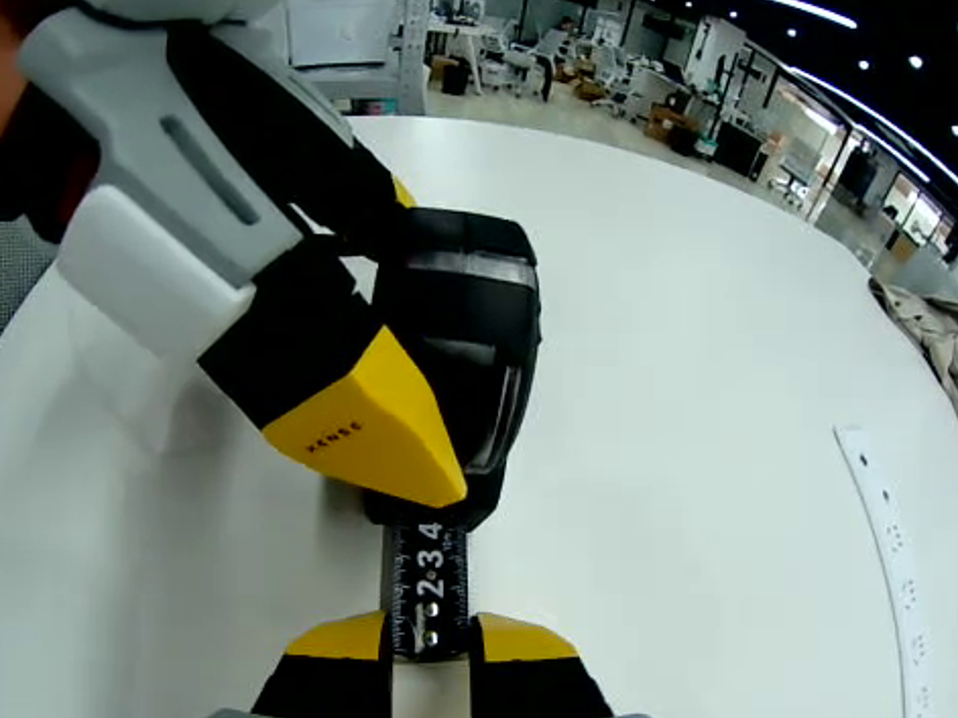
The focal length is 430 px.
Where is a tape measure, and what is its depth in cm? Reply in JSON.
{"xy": [424, 552], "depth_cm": 12.5}
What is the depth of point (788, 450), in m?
0.19
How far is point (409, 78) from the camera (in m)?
0.71
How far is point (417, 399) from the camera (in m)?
0.09
